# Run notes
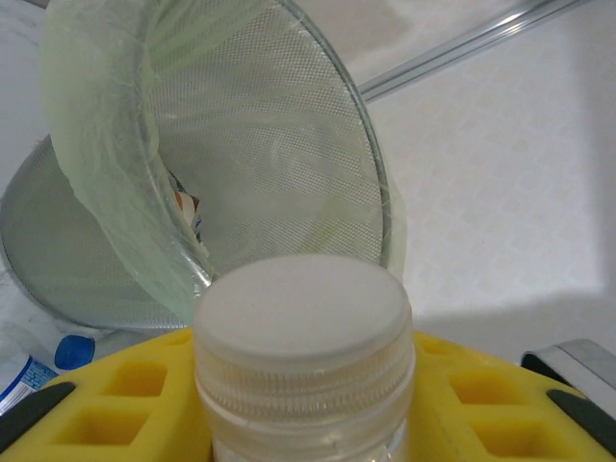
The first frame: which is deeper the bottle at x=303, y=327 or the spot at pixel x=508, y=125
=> the spot at pixel x=508, y=125
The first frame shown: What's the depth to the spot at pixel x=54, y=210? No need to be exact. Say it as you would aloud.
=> two hundred fifty-seven millimetres
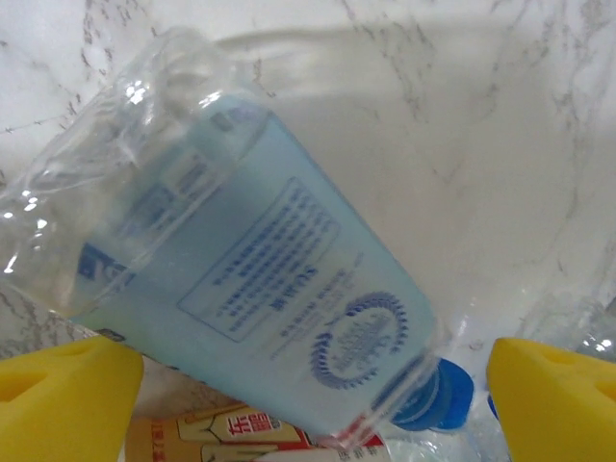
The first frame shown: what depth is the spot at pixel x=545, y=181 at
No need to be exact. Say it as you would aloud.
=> six hundred forty-three millimetres
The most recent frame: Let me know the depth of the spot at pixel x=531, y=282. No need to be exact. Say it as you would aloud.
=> two hundred twenty-three millimetres
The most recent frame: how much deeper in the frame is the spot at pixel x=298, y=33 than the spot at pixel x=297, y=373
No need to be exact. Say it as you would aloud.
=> twenty-four millimetres
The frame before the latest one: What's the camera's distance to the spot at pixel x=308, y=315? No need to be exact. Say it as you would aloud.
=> sixty-three millimetres
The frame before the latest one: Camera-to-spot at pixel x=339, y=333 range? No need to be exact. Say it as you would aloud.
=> fifty-eight millimetres
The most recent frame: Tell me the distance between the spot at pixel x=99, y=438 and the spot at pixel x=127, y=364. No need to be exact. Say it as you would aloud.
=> sixteen millimetres
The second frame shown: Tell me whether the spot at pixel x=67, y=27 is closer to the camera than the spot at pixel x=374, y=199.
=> yes
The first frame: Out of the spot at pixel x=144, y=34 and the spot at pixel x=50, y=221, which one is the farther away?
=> the spot at pixel x=50, y=221
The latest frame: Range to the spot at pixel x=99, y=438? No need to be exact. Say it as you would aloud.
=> eighty millimetres
